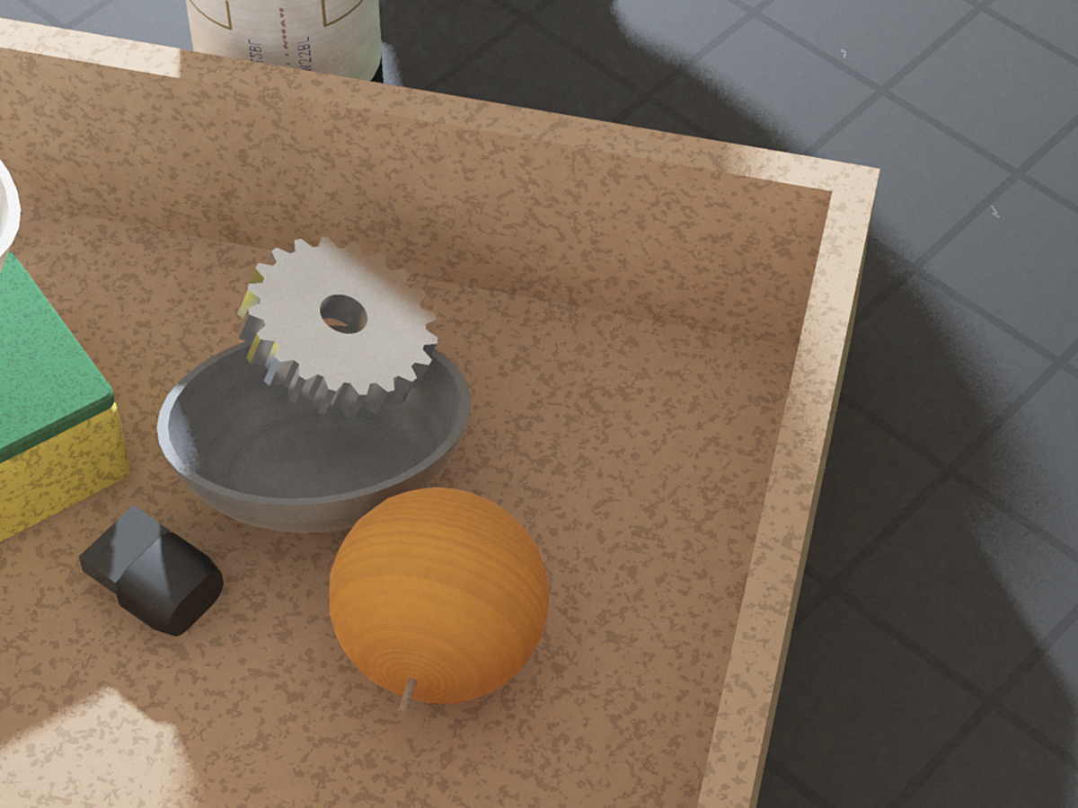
How far would I have to move to get from the gear seen at column 325, row 353 to the plug seen at column 154, row 573 in a straight line, in mm? Leave out the unit.
79
Estimate depth: the gear seen at column 325, row 353. [mm] Leave out the unit.
680
What's the distance to the plug seen at column 154, row 573 from the camera position, in mm? Leave out the unit.
667
How much is the distance from the bowl seen at column 305, row 445 to the spot at pixel column 223, row 550, in mm? Leave out the unit.
41
